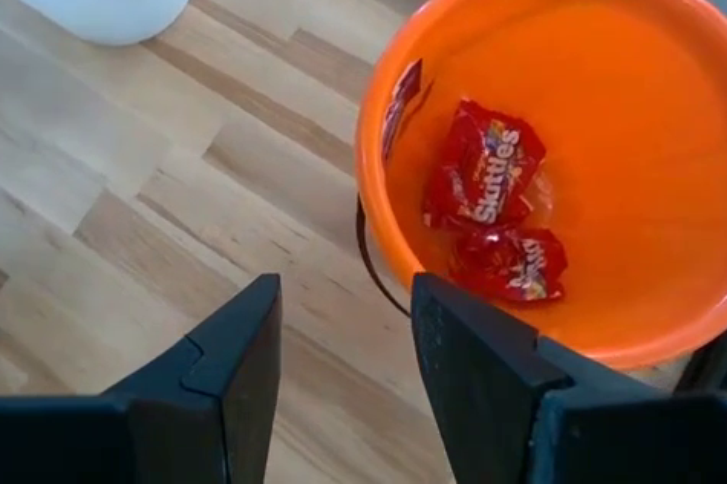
> Is the gripper to the left of the orange bucket located at column 665, row 163 in the image? True or false?
true
> i need the depth for the orange bucket located at column 665, row 163
23.6 centimeters.
